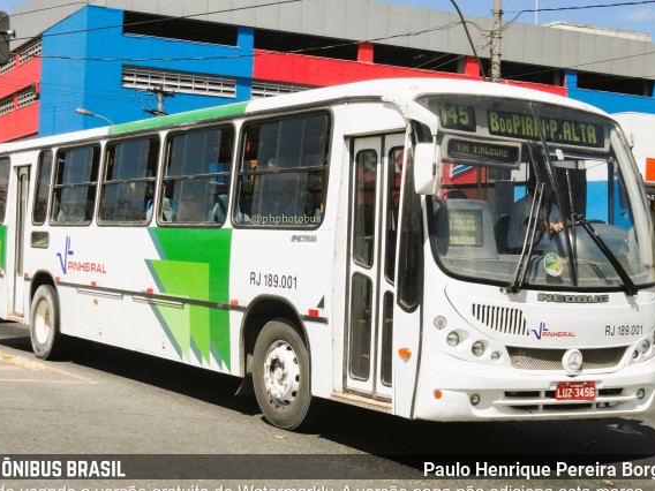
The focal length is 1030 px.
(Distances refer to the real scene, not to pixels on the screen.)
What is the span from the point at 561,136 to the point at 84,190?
6916 mm

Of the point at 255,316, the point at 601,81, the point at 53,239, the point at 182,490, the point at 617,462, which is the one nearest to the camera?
the point at 182,490

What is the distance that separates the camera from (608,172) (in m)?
8.56

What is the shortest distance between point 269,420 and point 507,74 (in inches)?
1967

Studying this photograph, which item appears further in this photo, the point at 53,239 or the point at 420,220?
the point at 53,239

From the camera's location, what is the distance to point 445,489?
279 inches

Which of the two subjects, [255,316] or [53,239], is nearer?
[255,316]

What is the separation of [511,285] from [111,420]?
13.1 feet

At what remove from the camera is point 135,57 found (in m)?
46.0

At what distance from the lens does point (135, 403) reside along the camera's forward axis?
34.1 ft

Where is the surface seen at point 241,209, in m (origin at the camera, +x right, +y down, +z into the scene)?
(-0.83, -0.35, 9.94)

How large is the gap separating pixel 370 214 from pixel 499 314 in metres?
1.44

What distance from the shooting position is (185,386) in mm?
11878

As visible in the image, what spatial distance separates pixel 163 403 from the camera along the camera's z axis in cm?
1047

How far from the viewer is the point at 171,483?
697 centimetres

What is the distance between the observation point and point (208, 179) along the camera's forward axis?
10.5 m

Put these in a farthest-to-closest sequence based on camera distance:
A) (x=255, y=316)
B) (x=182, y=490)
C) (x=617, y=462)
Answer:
(x=255, y=316)
(x=617, y=462)
(x=182, y=490)

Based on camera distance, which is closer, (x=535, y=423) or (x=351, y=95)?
(x=351, y=95)

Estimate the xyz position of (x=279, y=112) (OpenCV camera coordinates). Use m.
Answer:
(-0.44, -1.23, 9.55)

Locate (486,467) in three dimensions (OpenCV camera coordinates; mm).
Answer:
(1200, 1680, 7822)

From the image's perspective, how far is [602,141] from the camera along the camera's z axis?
8.53 meters

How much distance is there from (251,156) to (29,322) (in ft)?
19.4

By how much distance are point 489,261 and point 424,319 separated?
65 cm
